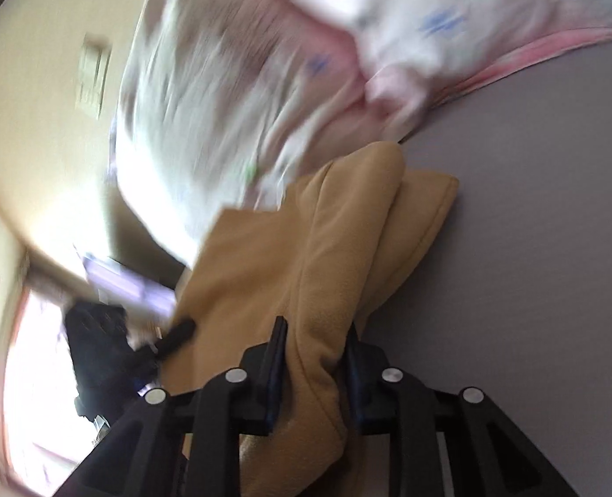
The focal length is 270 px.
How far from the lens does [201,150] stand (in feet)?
0.898

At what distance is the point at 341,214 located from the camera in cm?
12.3

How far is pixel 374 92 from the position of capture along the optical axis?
204 mm

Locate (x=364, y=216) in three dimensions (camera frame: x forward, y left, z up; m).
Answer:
(0.118, -0.026, 0.014)

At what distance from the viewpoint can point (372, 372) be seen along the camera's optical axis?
0.261 ft

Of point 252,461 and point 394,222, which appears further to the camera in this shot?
point 394,222

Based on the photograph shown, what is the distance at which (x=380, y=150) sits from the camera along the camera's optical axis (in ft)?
0.441

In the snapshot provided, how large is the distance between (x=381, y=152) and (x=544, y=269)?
0.100 metres

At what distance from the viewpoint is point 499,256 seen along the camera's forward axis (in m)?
0.107

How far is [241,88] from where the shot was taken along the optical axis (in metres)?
0.221

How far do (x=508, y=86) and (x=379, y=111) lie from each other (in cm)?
12.2

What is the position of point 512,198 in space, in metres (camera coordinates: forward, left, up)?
(0.111, -0.109, 0.028)

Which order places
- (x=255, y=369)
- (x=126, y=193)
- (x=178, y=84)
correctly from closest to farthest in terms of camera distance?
(x=255, y=369) < (x=178, y=84) < (x=126, y=193)

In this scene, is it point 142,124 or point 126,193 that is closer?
point 142,124

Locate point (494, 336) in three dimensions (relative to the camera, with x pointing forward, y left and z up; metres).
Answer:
(0.092, -0.082, -0.038)

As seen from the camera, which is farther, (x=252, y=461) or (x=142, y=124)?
(x=142, y=124)

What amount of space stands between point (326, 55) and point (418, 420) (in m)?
0.267

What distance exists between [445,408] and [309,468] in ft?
0.181

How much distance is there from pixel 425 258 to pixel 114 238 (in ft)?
3.694

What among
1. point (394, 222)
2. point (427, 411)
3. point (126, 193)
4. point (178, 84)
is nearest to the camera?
point (427, 411)

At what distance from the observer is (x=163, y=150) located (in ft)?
0.932

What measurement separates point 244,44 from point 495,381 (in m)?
0.299

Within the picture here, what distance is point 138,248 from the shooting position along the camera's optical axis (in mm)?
926
